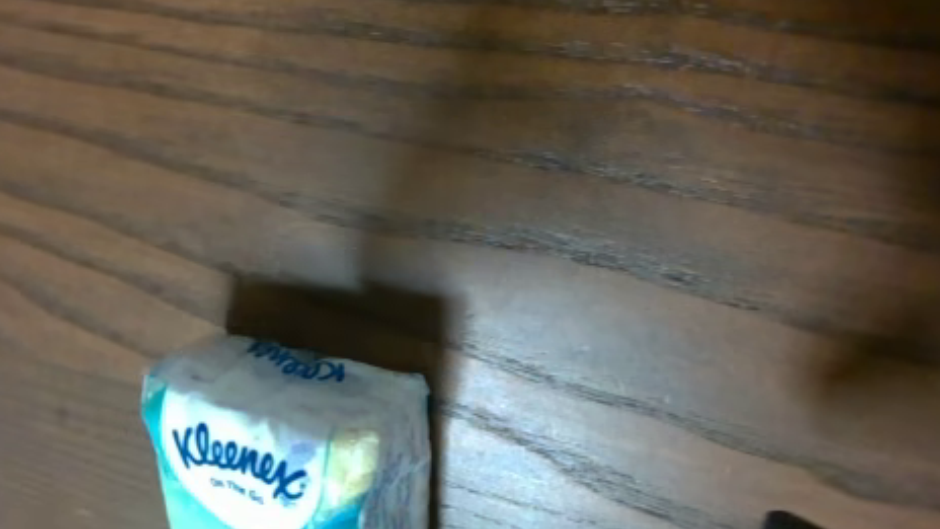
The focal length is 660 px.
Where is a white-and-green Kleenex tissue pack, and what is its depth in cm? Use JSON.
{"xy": [284, 428], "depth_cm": 11.2}
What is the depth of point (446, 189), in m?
0.114
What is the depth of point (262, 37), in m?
0.114
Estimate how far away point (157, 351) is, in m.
0.155
